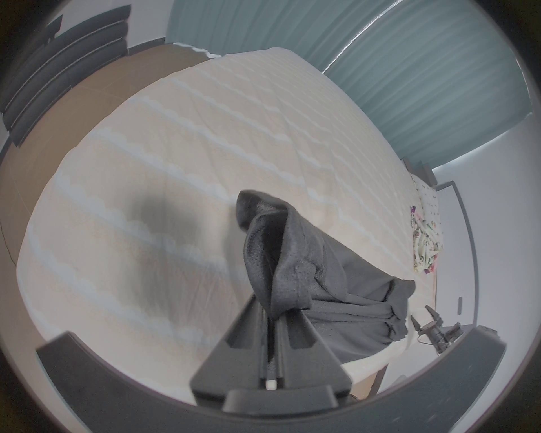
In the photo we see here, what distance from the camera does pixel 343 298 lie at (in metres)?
0.197

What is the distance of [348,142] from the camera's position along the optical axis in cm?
39.7

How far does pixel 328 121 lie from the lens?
0.376m

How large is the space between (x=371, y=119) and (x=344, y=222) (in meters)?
1.562

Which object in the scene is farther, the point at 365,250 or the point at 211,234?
the point at 365,250

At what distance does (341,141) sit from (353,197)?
18.8 centimetres

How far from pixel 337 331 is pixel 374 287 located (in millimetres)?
132

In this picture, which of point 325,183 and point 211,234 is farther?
point 325,183

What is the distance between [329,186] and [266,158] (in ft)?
0.430

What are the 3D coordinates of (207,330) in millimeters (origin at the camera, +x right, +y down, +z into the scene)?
(-60, 110, 113)

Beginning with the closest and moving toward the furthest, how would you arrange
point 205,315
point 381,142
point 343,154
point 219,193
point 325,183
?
point 205,315, point 219,193, point 325,183, point 343,154, point 381,142

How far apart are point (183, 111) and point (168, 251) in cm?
19.0

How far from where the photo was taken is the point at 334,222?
0.240 metres

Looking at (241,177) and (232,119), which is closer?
(241,177)

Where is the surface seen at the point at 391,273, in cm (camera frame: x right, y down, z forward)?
(34.5, 15.9, 32.4)

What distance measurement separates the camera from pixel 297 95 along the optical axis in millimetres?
338

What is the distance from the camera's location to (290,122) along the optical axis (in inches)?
10.55

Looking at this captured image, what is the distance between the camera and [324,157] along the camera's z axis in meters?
0.286

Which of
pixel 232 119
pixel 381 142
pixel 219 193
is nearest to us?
pixel 219 193

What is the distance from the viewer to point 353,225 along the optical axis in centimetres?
26.9

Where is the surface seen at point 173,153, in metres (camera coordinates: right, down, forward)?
(-0.111, -0.073, 0.141)

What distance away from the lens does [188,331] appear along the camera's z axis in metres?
0.105

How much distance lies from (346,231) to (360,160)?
0.295 metres
